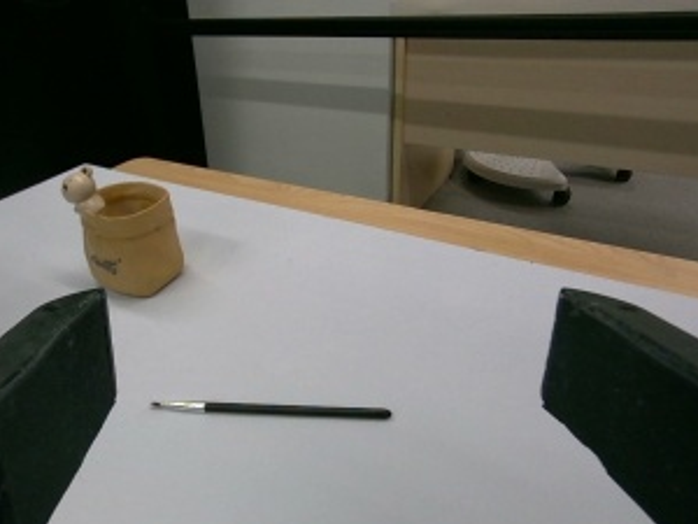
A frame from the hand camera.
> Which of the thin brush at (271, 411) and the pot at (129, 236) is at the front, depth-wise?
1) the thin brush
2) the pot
1)
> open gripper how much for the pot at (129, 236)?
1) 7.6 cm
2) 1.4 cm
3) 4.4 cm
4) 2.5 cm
1)
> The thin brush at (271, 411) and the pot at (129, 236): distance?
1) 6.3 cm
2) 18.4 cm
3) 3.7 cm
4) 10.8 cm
2)
